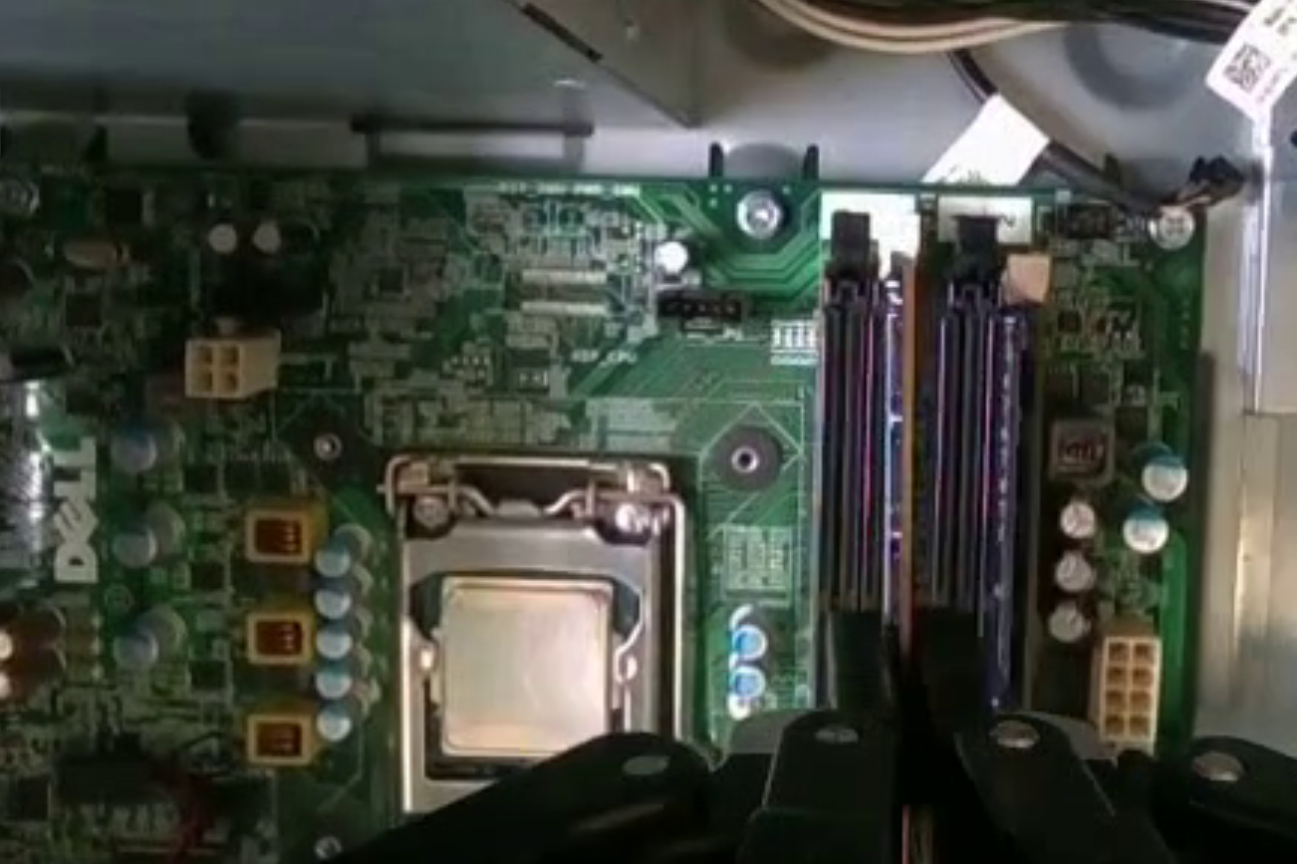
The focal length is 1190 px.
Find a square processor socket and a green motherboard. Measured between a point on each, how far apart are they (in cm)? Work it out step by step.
Square processor socket: pixel (524, 668), depth ≈ 20.9 cm
Green motherboard: pixel (225, 455), depth ≈ 21.2 cm
Offset in the image plane ≈ 6.6 cm
Depth offset = 21.2 − 20.9 = 0.3 cm
Straight-line distance = √(offset in the image plane² + depth offset²) = √(6.6² + 0.3²) = 6.6 cm
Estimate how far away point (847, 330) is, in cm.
20.4
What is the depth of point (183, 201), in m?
0.209
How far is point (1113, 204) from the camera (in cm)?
20.6
